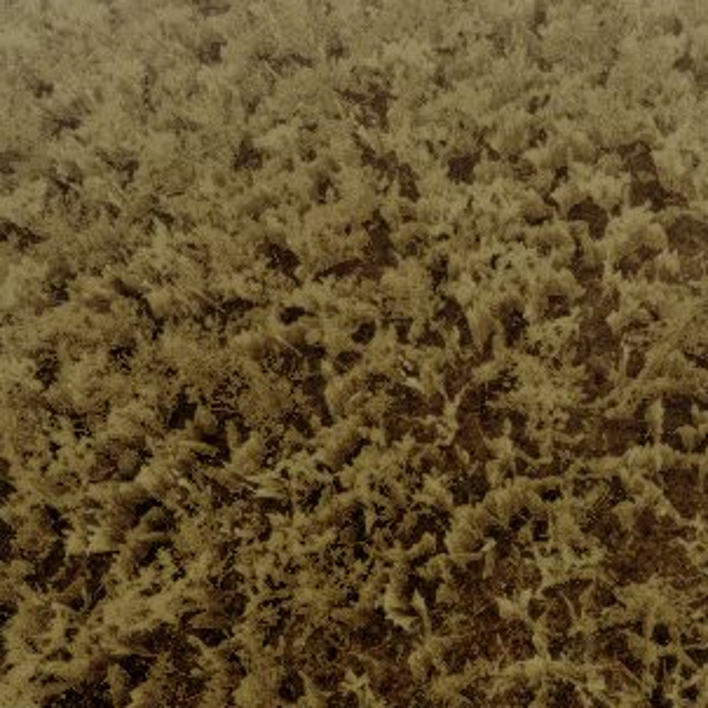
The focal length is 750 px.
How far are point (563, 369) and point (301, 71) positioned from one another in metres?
3.45

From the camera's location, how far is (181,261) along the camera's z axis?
19.8 ft

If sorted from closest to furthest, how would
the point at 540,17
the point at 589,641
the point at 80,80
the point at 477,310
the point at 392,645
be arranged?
1. the point at 589,641
2. the point at 392,645
3. the point at 477,310
4. the point at 540,17
5. the point at 80,80

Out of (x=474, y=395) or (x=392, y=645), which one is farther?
(x=474, y=395)

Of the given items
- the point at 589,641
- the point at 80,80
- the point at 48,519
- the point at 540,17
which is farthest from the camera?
the point at 80,80

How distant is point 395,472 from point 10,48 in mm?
6556

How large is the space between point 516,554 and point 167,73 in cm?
568

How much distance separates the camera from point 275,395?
557 centimetres

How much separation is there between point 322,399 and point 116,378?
4.65ft

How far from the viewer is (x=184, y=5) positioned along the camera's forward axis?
25.3 feet

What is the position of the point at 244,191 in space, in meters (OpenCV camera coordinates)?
(-0.91, -1.43, 6.54)

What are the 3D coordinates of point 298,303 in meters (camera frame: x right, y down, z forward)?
(-0.38, -0.41, 5.74)

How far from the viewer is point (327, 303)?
577 centimetres

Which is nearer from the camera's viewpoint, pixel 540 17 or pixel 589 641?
pixel 589 641

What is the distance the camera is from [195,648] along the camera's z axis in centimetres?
514

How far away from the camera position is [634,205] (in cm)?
560

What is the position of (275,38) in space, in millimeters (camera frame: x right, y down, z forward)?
(-752, -3153, 7323)

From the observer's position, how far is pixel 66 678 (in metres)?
5.10

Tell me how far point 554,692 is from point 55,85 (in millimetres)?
7330

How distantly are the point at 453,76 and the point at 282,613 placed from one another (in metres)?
4.72

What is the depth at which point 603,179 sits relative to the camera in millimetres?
5316

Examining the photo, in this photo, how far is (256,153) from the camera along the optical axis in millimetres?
7136

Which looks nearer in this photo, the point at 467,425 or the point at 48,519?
the point at 467,425
